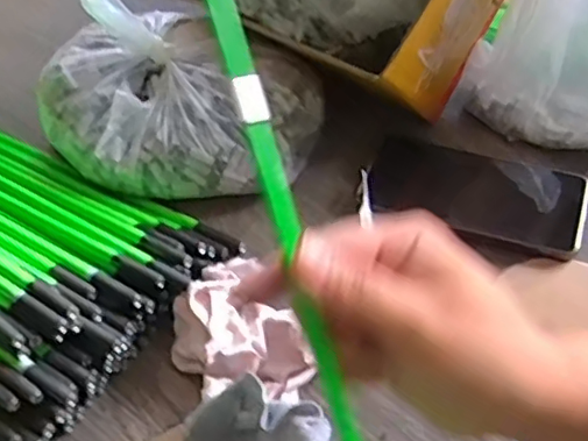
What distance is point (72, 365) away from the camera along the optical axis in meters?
0.419

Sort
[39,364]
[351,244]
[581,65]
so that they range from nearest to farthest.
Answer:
1. [351,244]
2. [39,364]
3. [581,65]

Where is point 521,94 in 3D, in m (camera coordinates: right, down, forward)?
(0.178, -0.099, 0.508)

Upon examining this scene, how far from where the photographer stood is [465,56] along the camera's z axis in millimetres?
506

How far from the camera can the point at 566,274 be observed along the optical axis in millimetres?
437

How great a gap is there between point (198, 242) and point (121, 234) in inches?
2.05

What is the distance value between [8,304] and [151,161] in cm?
13.6

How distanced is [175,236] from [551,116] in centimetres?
29.5

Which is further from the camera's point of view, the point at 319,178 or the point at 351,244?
the point at 319,178

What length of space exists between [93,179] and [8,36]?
0.806 feet

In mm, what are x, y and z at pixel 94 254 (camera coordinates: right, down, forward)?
(-130, 23, 463)

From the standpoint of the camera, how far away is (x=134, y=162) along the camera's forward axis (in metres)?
0.498

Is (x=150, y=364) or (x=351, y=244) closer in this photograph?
(x=351, y=244)

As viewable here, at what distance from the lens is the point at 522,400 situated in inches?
9.43

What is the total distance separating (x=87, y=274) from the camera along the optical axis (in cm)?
45.0

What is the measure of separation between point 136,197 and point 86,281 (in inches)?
3.62

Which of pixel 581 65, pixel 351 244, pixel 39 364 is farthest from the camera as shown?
pixel 581 65

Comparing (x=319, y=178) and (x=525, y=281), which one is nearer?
(x=525, y=281)

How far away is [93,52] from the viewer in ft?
1.738

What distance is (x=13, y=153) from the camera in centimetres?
55.7

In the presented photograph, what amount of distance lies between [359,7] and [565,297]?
0.250 meters

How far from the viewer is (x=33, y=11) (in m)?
0.681

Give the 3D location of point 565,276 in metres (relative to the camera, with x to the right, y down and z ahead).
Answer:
(0.185, 0.038, 0.436)
